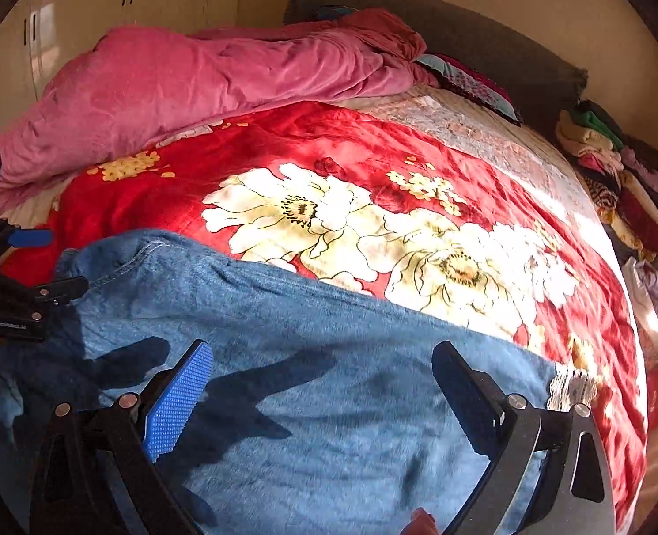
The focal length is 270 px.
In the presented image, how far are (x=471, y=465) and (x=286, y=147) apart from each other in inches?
13.80

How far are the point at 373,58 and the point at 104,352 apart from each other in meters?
0.993

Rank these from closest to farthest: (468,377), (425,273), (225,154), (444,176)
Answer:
(468,377)
(425,273)
(225,154)
(444,176)

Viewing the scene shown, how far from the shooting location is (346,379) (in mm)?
143

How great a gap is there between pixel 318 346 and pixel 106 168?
320 millimetres

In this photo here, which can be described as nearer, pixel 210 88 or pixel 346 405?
pixel 346 405

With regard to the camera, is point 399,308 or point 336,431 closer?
point 336,431

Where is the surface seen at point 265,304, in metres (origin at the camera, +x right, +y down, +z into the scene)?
(-0.039, 0.022, 0.161)

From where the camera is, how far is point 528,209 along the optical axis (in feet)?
1.140

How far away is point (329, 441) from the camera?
121mm

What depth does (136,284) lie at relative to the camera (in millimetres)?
145

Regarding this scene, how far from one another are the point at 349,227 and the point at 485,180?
29.7 centimetres

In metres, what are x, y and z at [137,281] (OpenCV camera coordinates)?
(-0.125, 0.009, 0.145)

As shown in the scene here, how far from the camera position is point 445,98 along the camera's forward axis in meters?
0.874

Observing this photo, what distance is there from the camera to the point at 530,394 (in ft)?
0.511

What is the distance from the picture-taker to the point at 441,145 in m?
0.419

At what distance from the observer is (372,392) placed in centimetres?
14.1

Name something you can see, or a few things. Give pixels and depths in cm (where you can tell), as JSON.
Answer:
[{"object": "red blanket", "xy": [370, 155], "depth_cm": 33.8}, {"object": "pink quilt", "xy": [192, 79], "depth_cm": 28.9}, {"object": "dark headboard", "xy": [479, 43]}]
